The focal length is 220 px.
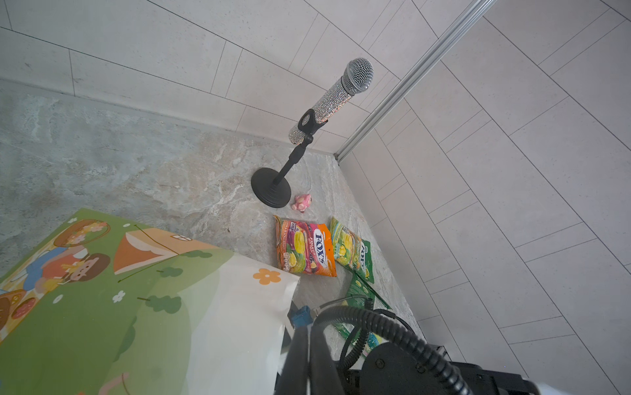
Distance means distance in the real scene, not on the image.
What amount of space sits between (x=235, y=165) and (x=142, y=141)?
192 millimetres

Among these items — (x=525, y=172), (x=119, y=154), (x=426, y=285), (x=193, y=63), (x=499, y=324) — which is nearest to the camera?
(x=119, y=154)

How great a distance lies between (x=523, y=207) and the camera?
55.1 centimetres

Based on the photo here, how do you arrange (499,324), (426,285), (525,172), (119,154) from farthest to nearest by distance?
1. (426,285)
2. (499,324)
3. (525,172)
4. (119,154)

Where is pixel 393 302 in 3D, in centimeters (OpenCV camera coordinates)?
(26.6, 25.7, 65.7)

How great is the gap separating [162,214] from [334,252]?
394mm

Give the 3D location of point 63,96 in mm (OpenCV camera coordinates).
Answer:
(-439, -196, 400)

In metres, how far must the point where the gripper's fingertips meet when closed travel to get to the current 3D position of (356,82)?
0.39

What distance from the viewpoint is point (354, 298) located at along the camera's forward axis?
1.752 ft

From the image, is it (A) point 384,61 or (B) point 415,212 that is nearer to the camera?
(A) point 384,61

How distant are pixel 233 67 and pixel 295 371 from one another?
587 mm

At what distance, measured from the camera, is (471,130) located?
622 mm

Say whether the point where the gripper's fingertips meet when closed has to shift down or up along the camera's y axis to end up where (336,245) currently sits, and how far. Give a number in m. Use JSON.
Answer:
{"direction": "down", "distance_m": 0.038}

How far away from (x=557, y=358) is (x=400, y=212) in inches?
19.11

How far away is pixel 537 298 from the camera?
0.54m

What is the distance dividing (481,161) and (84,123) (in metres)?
0.92

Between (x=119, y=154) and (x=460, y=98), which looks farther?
(x=460, y=98)

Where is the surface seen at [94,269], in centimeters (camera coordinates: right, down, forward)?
(-18.4, 4.7, 19.1)

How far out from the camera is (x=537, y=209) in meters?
0.53

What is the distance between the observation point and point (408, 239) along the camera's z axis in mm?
760

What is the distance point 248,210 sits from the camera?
1.688ft

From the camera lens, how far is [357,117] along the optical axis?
803 mm

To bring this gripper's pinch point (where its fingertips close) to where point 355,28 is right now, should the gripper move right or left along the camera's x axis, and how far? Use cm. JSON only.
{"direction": "right", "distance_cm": 12.3}

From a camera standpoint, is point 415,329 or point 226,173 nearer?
point 226,173

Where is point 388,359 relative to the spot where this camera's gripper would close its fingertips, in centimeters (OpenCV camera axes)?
(6.1, 4.9, 6.4)

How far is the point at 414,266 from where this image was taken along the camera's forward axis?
74.9 centimetres

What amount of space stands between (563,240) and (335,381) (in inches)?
28.87
